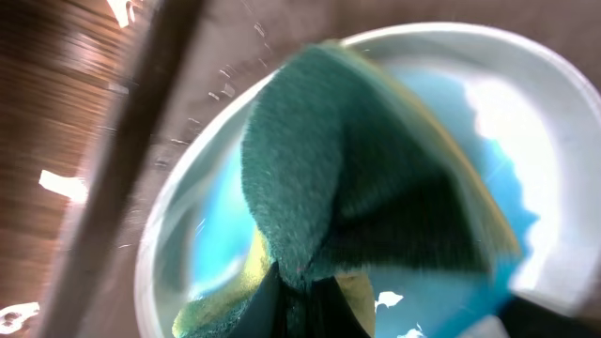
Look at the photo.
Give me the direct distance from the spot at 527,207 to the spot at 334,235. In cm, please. 10.7 cm
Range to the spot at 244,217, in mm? 118 mm
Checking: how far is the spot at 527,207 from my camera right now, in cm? 13.5 cm
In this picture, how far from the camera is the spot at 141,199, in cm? 11.7 cm
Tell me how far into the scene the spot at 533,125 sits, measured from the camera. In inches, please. 4.7 in
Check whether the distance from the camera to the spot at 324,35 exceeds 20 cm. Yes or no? no
